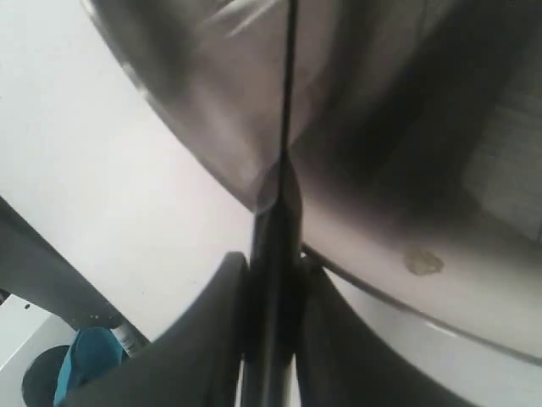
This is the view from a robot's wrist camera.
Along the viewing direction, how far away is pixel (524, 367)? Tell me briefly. Estimated at 4.8 inches.
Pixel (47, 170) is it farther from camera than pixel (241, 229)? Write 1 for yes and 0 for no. 1
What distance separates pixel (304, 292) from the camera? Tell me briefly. Roughly 4.0 inches from the viewpoint.
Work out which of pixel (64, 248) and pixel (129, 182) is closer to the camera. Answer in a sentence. The nearer one is pixel (129, 182).
